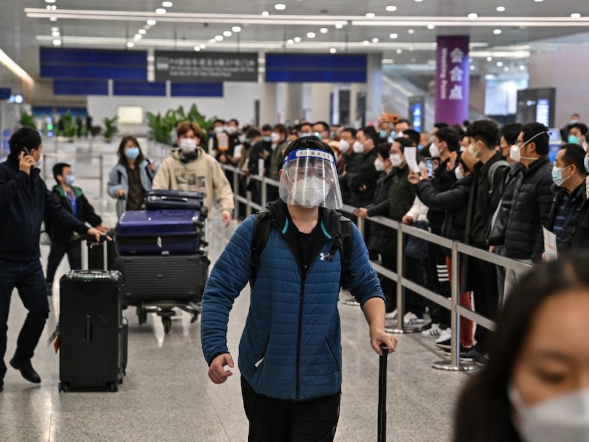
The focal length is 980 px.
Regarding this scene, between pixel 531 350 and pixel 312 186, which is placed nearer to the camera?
pixel 531 350

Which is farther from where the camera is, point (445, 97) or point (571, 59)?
point (571, 59)

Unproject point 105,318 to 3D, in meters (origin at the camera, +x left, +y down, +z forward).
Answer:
(1.26, 0.65, 6.53)

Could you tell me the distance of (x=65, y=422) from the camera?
581cm

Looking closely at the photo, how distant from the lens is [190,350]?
7731mm

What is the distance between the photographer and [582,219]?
216 inches

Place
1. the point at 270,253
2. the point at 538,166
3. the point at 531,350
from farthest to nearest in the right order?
the point at 538,166, the point at 270,253, the point at 531,350

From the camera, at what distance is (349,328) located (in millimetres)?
8600

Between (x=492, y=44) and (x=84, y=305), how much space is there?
24760mm

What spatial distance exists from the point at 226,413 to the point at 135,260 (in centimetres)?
243

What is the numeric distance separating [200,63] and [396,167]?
60.4ft

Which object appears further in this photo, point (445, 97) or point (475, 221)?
point (445, 97)

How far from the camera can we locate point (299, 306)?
356 centimetres

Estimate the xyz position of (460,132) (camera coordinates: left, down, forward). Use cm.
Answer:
(-186, -100, 1093)

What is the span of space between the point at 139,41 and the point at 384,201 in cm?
2248

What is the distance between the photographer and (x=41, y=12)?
70.4 ft

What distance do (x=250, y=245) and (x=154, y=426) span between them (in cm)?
254

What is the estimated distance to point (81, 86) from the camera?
31.8 m

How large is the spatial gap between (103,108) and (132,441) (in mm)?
57358

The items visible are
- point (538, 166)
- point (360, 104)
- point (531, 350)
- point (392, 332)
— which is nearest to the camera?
point (531, 350)

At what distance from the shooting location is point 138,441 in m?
5.46

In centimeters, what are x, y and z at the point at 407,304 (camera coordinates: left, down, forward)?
(-102, 75, 880)

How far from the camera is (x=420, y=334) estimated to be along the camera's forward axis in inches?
330
